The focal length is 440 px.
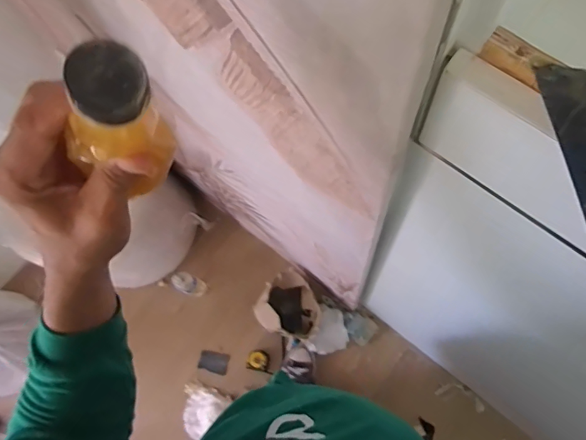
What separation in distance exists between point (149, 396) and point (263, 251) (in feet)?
1.926

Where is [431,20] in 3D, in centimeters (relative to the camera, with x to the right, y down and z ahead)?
(6.8, -9.8, 21.1)

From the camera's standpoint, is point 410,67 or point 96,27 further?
point 96,27

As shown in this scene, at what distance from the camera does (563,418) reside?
145.0cm

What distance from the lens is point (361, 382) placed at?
1.432 metres

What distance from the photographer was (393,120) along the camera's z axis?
12.23 inches

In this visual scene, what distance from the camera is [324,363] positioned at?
57.02 inches

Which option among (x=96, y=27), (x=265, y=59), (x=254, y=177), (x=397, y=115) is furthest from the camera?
(x=254, y=177)

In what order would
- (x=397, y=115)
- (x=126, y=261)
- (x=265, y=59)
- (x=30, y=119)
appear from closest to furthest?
1. (x=30, y=119)
2. (x=397, y=115)
3. (x=265, y=59)
4. (x=126, y=261)

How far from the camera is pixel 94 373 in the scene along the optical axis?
0.394 m

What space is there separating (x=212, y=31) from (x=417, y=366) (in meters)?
1.261

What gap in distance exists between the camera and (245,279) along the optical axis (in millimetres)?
1534

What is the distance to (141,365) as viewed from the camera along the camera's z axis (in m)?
1.452

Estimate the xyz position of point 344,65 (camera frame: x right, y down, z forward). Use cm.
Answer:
(3.6, -10.8, 30.3)

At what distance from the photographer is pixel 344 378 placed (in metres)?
1.443

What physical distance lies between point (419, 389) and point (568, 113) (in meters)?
1.356

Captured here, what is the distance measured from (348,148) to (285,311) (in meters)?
1.124

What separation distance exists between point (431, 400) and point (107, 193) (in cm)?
134.8

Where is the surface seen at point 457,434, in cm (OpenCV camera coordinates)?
(51.1, 66.5, 132.5)

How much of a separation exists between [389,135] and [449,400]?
126.1 cm

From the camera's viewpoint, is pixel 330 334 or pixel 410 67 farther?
pixel 330 334

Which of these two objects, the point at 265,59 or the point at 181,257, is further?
the point at 181,257

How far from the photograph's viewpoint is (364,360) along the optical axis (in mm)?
1437
